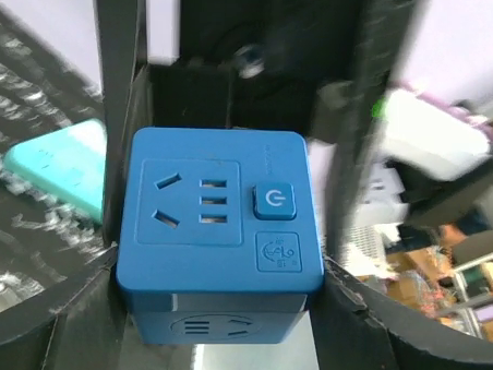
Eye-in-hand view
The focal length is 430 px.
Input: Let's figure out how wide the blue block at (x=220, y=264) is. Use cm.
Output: 5.7 centimetres
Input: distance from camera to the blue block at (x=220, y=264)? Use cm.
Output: 11.8 centimetres
